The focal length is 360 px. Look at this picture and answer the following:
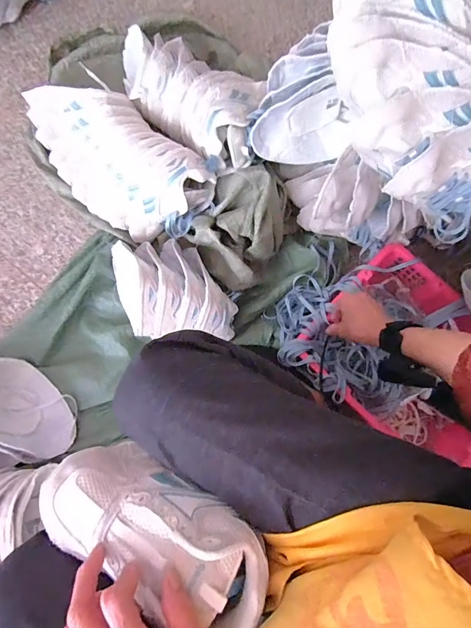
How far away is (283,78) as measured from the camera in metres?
0.683

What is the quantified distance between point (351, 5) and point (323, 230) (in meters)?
0.354

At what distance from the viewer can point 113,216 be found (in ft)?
2.567

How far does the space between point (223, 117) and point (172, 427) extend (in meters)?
0.557

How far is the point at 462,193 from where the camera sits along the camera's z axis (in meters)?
0.498

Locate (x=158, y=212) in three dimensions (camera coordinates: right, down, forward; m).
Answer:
(-0.149, -0.198, 0.706)

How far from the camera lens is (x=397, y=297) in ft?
2.531

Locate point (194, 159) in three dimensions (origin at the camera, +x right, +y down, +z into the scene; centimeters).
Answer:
(-7.6, -28.9, 68.1)

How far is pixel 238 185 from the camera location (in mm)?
670

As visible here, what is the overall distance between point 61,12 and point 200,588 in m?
1.303

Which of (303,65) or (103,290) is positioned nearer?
(303,65)

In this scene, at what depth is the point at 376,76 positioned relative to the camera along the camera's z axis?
0.461m

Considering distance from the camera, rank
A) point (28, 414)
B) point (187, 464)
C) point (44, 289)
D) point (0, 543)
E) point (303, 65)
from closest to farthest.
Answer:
1. point (187, 464)
2. point (0, 543)
3. point (303, 65)
4. point (28, 414)
5. point (44, 289)

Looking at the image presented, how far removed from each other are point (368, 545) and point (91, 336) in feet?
2.102

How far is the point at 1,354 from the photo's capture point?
765 mm

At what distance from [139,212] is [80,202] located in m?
0.176

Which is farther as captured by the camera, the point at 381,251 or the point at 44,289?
the point at 44,289

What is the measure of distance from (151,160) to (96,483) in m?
0.556

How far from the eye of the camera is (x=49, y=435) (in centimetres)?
71.8

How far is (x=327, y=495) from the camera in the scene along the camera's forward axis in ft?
1.028

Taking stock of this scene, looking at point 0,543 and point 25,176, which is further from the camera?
point 25,176

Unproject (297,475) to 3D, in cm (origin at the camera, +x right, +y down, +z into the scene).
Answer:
(5.4, 14.0, 31.5)

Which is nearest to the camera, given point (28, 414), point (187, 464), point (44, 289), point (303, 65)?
point (187, 464)
